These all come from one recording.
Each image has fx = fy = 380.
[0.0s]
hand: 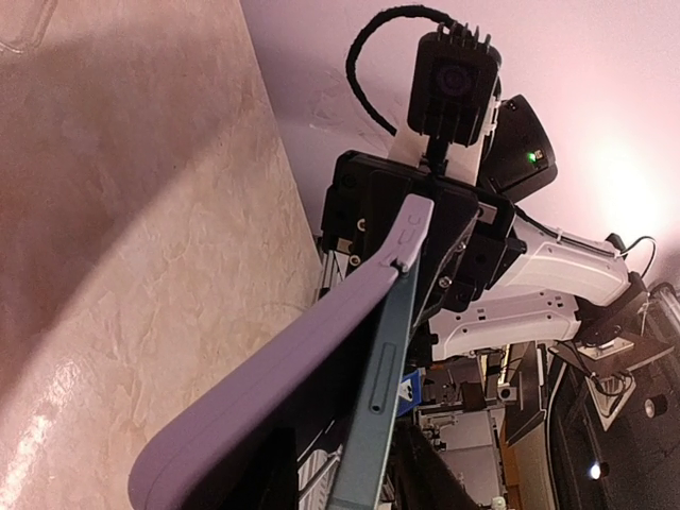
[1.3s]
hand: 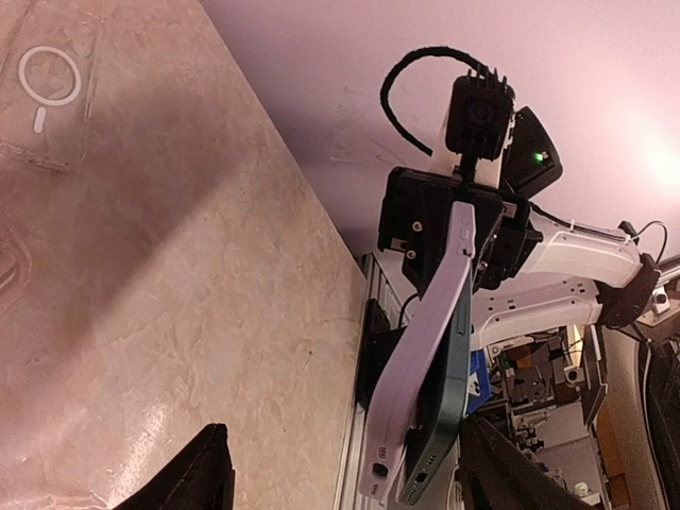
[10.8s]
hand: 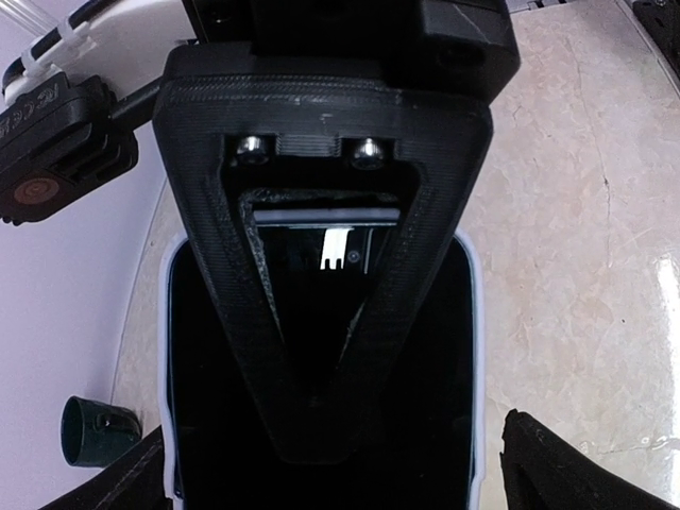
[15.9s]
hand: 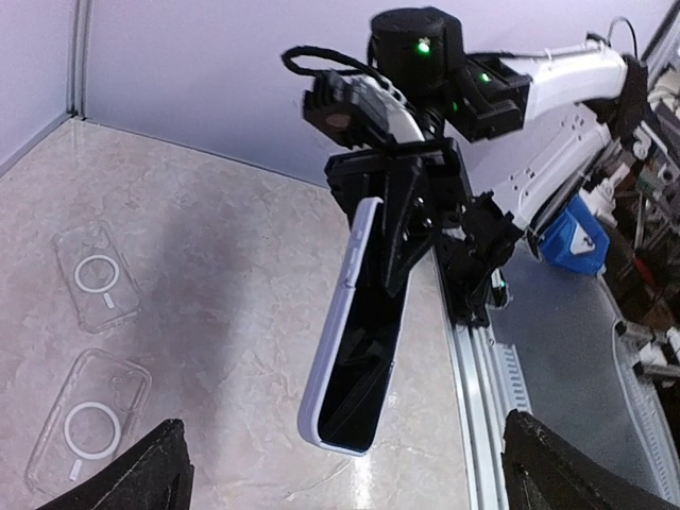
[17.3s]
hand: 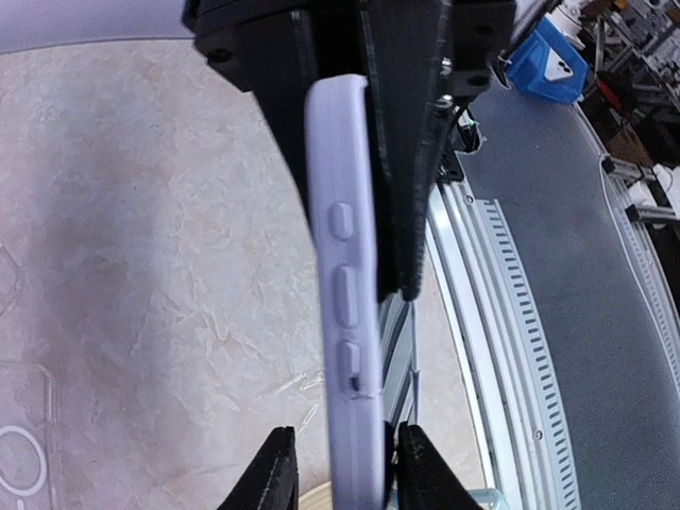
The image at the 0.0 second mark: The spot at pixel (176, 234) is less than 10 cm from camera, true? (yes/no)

No

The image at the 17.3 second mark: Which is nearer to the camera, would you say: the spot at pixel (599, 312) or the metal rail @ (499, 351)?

The metal rail @ (499, 351)

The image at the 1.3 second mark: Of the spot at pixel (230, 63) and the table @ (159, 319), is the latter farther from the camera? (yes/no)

No

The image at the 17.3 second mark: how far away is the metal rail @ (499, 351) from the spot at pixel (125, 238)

Around 36.7 cm

